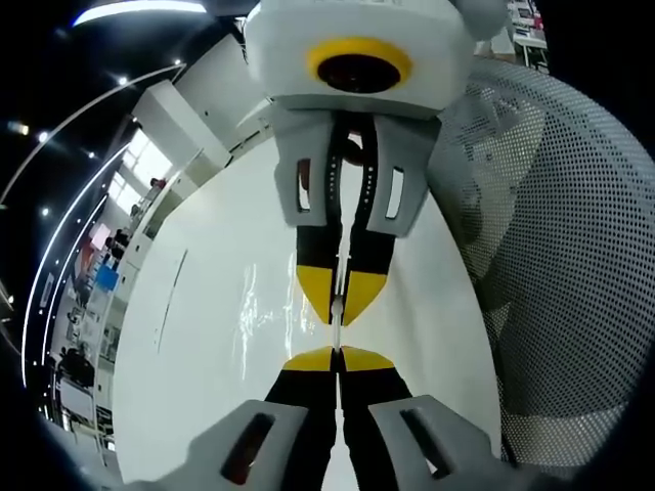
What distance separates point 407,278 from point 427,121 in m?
0.151

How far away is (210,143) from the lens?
2.933 metres

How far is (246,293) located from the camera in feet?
0.961

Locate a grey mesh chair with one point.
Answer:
(573,256)

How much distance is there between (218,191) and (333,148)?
0.673 m

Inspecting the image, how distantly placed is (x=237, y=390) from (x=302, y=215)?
23.5cm

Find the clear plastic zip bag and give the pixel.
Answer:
(336, 332)

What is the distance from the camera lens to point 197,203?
71.9 cm

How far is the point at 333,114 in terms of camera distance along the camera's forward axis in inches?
3.52

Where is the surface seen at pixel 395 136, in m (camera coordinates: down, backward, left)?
(-0.053, -0.092, -0.030)

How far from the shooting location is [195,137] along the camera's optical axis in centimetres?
269.4

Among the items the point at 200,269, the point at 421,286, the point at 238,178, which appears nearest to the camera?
the point at 421,286

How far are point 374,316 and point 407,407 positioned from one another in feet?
0.470

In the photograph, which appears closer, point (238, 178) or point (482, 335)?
point (482, 335)

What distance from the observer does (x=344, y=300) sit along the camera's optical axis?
5.47 inches

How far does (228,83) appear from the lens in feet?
9.061

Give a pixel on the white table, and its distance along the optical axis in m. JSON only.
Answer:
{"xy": [205, 338], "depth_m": 0.281}

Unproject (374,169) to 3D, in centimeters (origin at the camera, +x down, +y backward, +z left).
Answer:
(-4.1, -10.8, -2.2)

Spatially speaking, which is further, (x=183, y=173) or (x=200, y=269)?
(x=183, y=173)

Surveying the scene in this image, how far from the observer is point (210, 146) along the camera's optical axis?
116.10 inches
